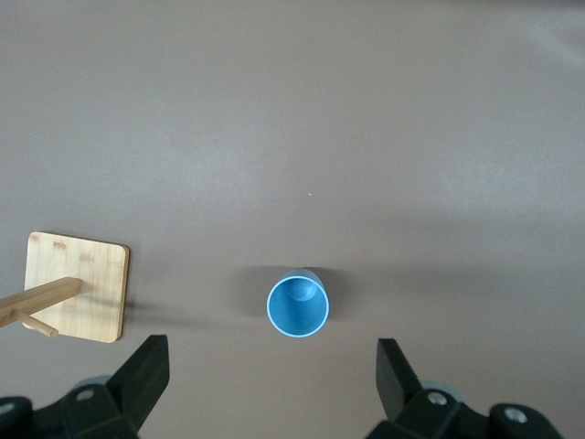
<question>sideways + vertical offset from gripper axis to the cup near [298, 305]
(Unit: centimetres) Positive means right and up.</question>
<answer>(1.4, -9.6)</answer>
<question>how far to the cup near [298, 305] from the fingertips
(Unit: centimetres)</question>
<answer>38.1</answer>
